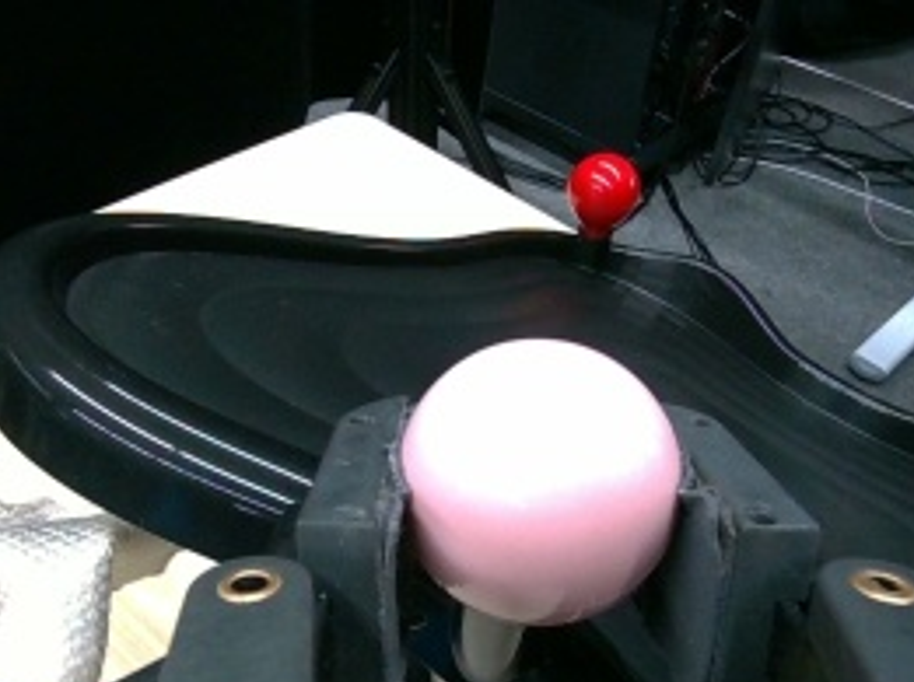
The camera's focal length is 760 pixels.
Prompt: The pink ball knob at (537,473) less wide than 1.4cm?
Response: No.

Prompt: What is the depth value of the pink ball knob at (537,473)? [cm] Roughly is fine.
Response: Close to 8cm.

